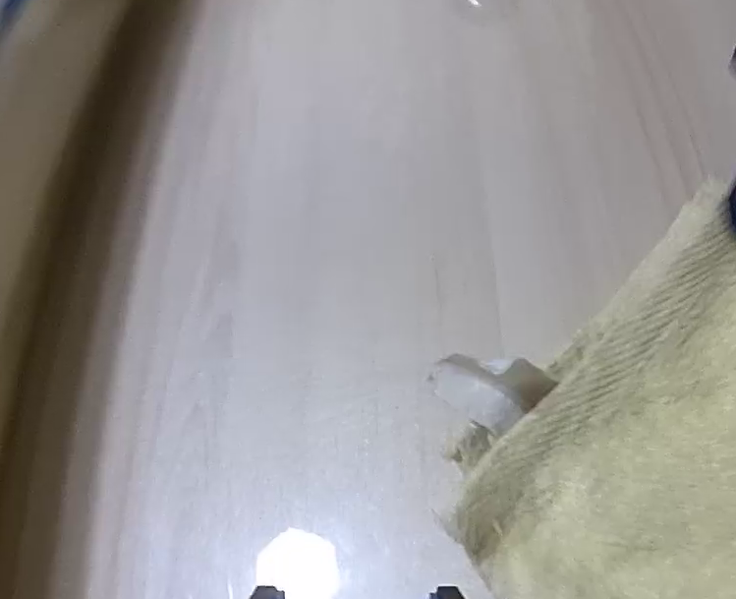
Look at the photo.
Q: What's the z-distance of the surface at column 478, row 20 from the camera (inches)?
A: ~13.7 inches
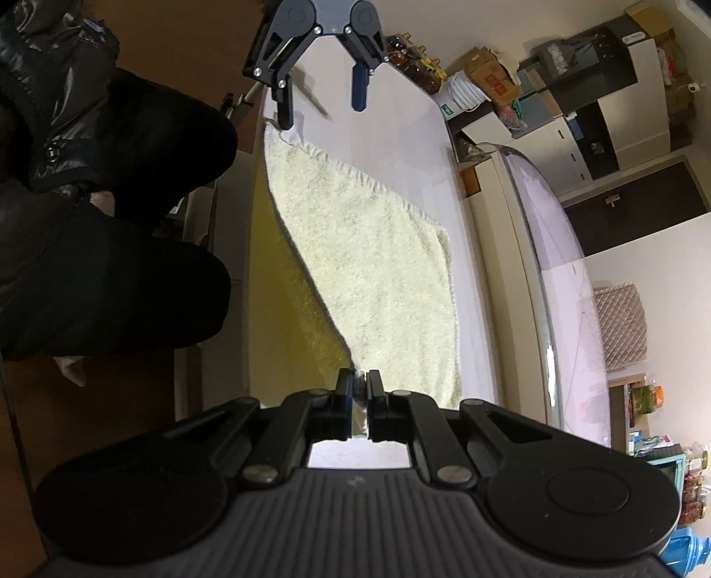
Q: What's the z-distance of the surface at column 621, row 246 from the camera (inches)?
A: ~56.1 inches
